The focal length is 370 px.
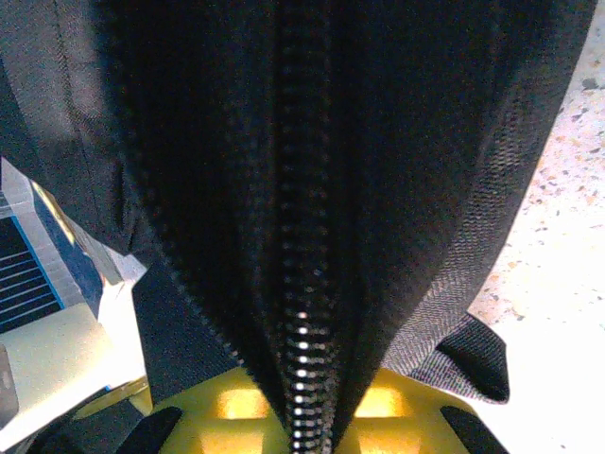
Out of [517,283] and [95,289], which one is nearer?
[517,283]

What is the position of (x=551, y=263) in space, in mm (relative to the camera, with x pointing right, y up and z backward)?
(91, -12, -134)

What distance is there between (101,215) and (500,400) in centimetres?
23.3

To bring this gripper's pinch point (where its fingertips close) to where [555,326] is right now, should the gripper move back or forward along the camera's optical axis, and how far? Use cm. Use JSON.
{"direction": "forward", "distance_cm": 4.7}

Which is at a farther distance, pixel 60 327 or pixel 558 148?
pixel 60 327

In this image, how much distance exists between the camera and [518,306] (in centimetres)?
14.7

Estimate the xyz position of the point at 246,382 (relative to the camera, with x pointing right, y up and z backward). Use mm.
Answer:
(-11, -30, -73)

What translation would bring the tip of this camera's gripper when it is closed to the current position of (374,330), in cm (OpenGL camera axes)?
(1.1, 1.7, 2.7)

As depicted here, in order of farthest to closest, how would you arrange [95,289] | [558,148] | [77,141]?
[95,289] → [77,141] → [558,148]

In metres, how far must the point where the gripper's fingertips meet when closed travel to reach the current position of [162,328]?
0.13

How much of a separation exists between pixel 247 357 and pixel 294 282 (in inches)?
0.58

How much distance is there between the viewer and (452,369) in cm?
14.3

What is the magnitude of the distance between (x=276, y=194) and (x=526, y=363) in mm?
146

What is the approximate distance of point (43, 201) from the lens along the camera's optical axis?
454mm

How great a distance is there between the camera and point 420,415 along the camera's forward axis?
63 millimetres

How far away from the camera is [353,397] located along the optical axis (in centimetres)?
6.6

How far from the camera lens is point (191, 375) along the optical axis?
185 millimetres

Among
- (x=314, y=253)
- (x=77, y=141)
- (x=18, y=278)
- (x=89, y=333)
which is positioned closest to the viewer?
(x=314, y=253)

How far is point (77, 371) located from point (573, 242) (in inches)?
21.85

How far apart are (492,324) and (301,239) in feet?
0.43

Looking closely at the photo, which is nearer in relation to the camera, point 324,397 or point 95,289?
point 324,397

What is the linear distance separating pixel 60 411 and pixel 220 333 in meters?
0.54

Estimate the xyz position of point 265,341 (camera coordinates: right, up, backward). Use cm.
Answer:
(-0.6, -1.8, -6.2)

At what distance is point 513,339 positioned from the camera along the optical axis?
152mm

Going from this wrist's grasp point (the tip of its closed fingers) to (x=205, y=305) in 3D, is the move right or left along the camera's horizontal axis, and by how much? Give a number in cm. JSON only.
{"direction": "left", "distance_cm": 1.7}

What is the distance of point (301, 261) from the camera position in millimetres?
61

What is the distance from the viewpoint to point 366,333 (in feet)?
0.21
